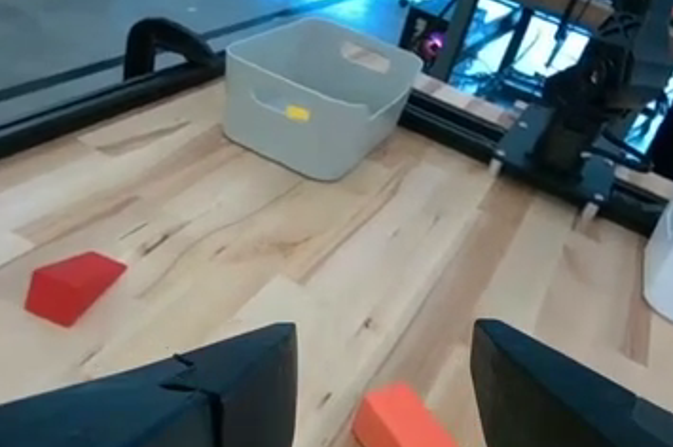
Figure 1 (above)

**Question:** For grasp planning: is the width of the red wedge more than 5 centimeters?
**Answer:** No.

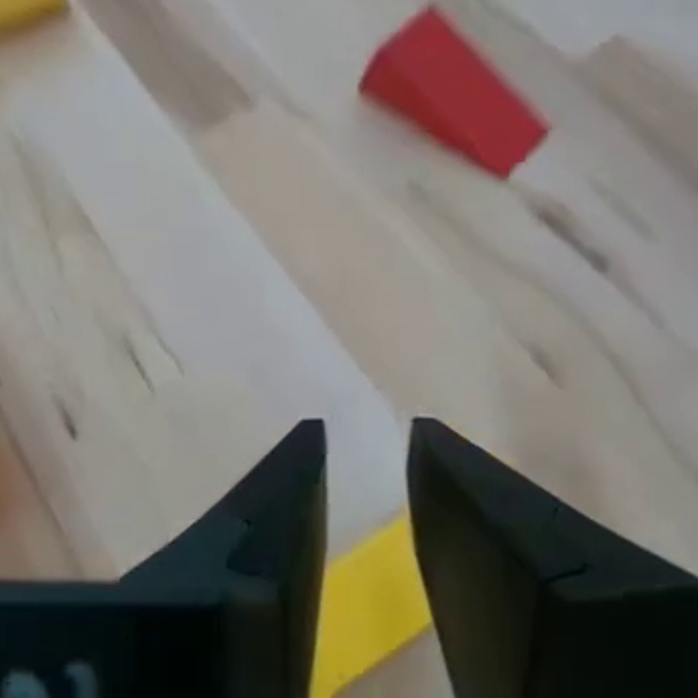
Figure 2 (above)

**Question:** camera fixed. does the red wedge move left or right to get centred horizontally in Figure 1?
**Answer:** Right.

